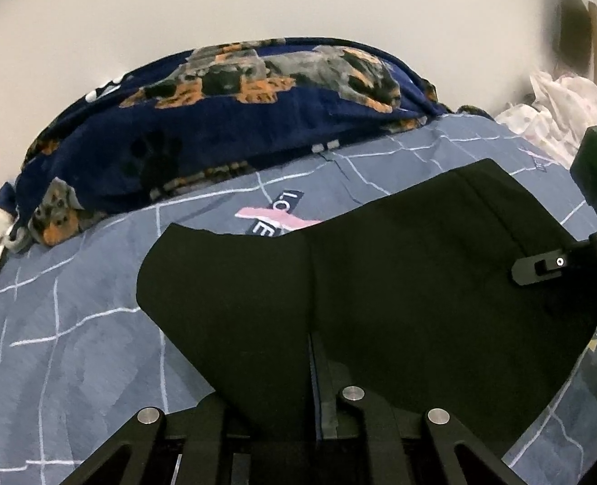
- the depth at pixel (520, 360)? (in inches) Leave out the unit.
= 4.7
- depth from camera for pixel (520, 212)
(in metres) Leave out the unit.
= 0.174
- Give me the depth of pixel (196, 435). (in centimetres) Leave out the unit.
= 5.7
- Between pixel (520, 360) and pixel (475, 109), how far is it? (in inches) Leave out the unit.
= 29.9
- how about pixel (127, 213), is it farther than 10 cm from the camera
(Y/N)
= Y
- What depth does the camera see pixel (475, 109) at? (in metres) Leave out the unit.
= 0.610
